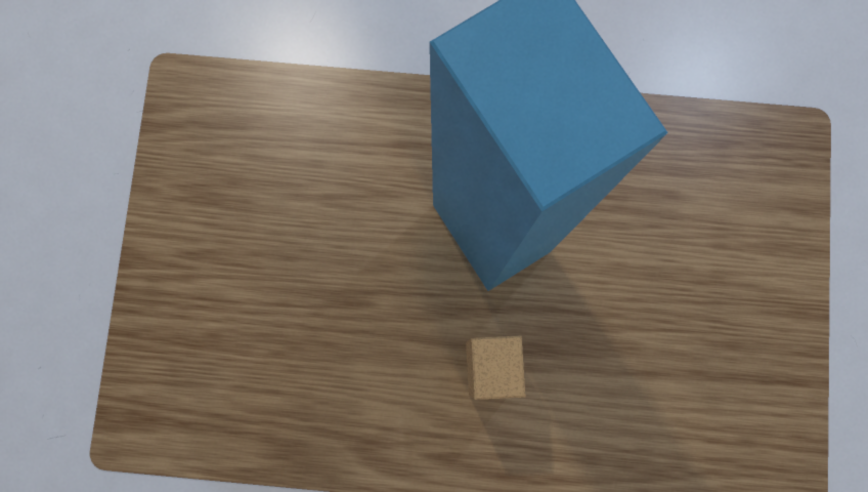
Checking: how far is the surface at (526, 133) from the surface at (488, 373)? 0.152 m
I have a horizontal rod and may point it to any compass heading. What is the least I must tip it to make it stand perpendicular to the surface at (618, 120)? 90°
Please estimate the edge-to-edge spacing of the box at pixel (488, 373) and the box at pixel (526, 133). 0.025 m
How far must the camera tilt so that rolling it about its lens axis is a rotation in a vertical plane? 81°
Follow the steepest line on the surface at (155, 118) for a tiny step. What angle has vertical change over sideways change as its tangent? 0°
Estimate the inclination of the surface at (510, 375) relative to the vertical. 90°
